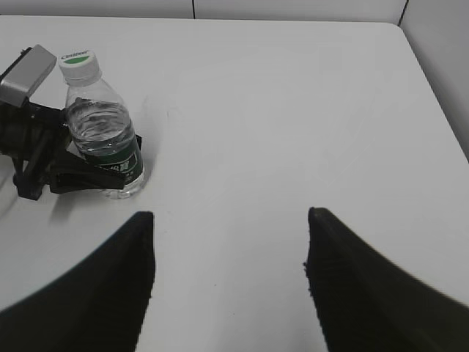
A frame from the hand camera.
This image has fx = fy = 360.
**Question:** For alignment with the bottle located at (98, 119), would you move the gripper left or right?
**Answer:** Left

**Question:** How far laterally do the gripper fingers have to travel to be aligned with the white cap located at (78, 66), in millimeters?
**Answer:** 123 mm to the left

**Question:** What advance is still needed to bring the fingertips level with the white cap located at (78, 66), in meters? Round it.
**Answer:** ~0.21 m

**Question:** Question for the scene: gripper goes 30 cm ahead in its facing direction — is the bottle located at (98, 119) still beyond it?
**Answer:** No

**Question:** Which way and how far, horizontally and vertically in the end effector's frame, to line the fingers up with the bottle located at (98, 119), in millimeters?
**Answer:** 120 mm to the left, 29 mm down

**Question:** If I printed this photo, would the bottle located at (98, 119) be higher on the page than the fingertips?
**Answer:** Yes

